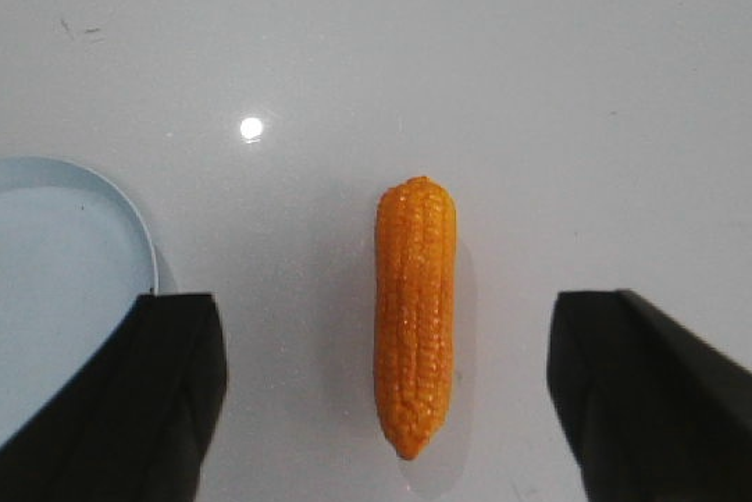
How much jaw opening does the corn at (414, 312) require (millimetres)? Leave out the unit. 38
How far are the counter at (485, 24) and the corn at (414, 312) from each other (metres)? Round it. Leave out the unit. 0.21
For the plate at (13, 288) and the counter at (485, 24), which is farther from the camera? counter
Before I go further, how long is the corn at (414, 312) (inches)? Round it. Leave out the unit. 5
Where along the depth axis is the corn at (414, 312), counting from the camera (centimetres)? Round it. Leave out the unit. 33
